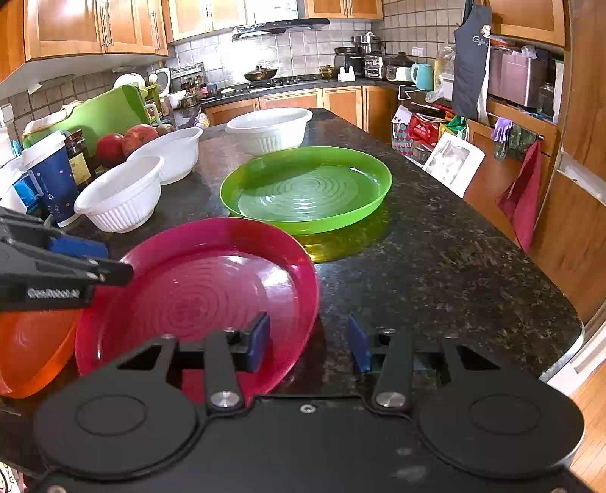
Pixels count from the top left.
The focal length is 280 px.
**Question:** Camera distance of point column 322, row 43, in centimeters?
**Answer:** About 252.4 centimeters.

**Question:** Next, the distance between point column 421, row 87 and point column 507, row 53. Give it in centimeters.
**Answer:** The distance is about 98.7 centimeters.

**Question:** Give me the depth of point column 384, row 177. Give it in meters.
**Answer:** It's 0.293 meters away.

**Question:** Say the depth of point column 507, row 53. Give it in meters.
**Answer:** Its depth is about 0.915 meters.

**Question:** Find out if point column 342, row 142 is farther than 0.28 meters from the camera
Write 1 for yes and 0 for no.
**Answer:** 1

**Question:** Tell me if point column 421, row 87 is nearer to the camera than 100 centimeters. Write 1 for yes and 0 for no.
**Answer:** 0

